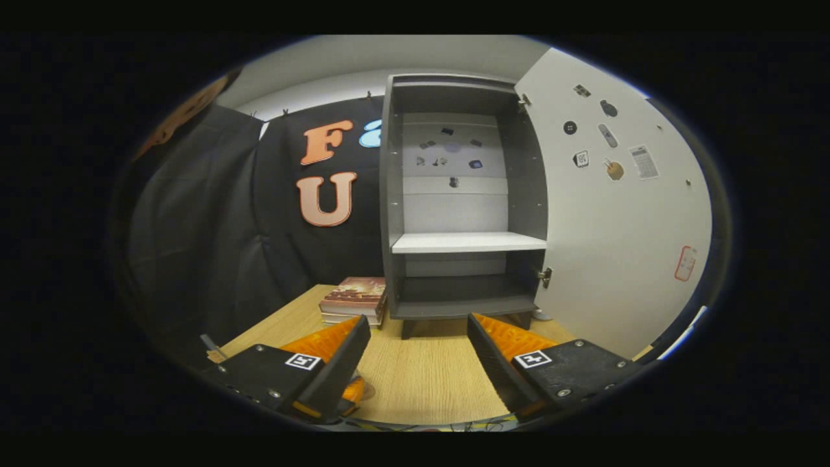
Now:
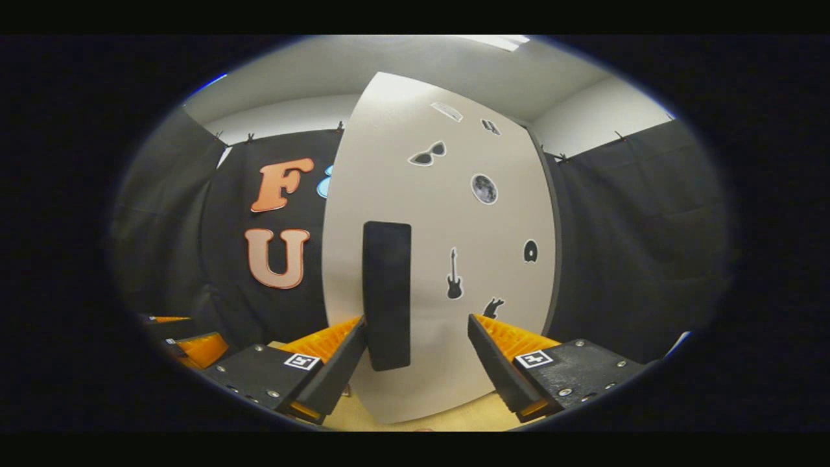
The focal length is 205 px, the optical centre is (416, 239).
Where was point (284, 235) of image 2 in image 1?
[333, 178]
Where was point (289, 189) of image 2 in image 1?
[334, 144]
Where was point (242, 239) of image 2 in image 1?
[294, 188]
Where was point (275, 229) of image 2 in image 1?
[325, 175]
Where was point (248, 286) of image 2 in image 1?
[299, 230]
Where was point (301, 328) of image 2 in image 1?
[348, 265]
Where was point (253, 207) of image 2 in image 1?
[302, 161]
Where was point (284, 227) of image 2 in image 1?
[333, 172]
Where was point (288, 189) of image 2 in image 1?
[333, 144]
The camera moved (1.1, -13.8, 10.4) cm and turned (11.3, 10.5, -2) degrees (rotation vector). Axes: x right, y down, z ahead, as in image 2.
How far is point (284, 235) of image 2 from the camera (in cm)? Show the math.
Same point in image 1: (333, 178)
Lens distortion: too large to triangulate
Estimated depth ≈ 70.6 cm
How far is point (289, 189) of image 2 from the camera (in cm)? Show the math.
Same point in image 1: (334, 144)
Lens distortion: too large to triangulate
Estimated depth ≈ 71.3 cm
